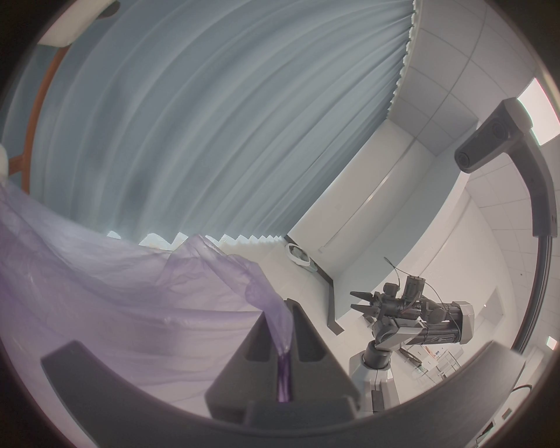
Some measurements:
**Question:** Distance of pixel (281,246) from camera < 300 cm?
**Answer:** yes

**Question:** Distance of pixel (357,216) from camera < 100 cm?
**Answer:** no

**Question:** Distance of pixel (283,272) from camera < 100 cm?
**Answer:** no

